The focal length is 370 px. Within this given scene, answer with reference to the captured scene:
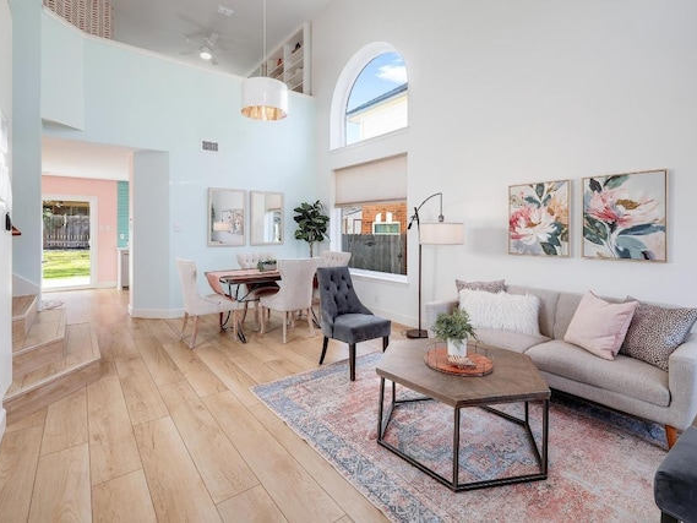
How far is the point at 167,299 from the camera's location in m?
5.38

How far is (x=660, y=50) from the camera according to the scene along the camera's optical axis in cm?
295

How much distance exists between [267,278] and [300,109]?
11.5 feet

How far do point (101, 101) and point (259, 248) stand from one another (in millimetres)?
2924

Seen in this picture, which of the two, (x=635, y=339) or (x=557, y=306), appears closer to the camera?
(x=635, y=339)

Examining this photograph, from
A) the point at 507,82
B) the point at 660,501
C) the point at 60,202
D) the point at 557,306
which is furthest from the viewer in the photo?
the point at 60,202

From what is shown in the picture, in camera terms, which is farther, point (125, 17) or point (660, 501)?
point (125, 17)

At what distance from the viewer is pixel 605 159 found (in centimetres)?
326

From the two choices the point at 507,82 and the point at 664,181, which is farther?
the point at 507,82

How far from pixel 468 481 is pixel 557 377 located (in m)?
1.20

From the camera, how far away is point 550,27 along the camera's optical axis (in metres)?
3.58

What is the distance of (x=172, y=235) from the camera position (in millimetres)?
5332

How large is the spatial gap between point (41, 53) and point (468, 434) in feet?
18.7

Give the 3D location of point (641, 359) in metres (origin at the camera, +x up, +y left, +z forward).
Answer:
(-0.66, -1.97, 2.58)

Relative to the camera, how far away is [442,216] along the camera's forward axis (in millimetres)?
4232

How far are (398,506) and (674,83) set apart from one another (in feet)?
11.6

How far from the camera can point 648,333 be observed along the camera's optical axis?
2.58 metres

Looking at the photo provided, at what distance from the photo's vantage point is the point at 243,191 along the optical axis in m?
5.99

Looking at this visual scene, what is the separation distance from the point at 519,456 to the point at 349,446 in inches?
38.5

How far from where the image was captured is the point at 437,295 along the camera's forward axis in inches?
185

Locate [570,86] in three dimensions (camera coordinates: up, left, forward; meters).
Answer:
(1.59, -2.00, 3.45)

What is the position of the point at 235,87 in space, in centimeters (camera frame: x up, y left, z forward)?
(273, 178, 578)

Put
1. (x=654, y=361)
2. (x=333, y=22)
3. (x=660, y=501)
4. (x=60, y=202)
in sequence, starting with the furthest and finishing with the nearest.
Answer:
(x=60, y=202) > (x=333, y=22) > (x=654, y=361) > (x=660, y=501)
